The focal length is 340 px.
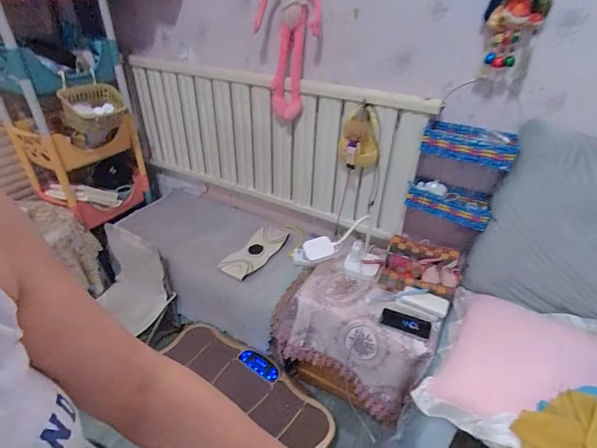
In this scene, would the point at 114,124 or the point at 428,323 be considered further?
the point at 114,124

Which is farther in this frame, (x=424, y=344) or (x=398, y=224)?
(x=398, y=224)

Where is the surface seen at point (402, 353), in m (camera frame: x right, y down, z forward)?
(0.306, 0.380, 1.005)

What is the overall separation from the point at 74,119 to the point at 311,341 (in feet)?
3.570

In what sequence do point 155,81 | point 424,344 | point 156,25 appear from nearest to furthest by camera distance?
1. point 424,344
2. point 156,25
3. point 155,81

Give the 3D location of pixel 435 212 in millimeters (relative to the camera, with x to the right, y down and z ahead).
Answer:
(426, -34, 1068)

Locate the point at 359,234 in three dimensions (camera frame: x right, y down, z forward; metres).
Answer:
(0.241, 0.040, 1.355)

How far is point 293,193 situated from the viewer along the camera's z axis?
1393 mm

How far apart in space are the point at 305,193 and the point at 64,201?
868 millimetres

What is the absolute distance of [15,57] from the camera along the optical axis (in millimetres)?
952

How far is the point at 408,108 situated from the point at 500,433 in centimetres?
85.1

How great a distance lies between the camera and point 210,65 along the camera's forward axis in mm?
1164

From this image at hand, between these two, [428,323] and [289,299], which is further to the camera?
[289,299]

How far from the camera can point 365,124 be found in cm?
107.6

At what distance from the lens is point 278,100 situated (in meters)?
1.124

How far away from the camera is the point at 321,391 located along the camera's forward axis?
4.100 ft

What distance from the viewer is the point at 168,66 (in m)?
1.215

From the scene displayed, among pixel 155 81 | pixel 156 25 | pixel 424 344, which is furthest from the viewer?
pixel 155 81

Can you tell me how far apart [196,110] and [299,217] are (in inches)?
23.56

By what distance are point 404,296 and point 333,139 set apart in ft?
1.863

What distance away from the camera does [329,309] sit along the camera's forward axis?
3.631ft

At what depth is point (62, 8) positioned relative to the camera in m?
1.088

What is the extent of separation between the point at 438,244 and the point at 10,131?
1458 mm
